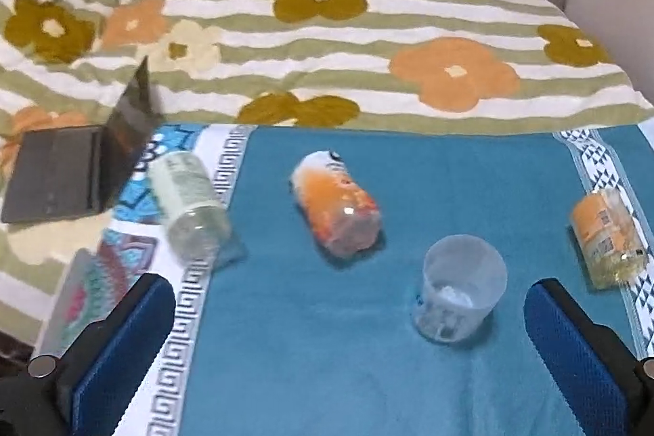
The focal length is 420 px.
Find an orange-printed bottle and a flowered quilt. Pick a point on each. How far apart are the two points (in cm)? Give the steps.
Orange-printed bottle: at (341, 213), depth: about 34.3 cm
Flowered quilt: at (386, 51), depth: about 95.5 cm
Gap across the image: about 31.2 cm
Depth gap = 95.5 - 34.3 = 61.2 cm
Straight-line distance = sqrt(gap across the image^2 + depth gap^2) = sqrt(31.2^2 + 61.2^2) = 68.7 cm
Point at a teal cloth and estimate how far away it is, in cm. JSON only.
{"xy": [322, 409], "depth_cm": 27.6}
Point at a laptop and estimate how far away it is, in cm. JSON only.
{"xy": [67, 170], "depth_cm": 69.5}
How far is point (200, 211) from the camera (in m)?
0.34
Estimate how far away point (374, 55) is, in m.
0.94
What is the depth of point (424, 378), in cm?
29.2
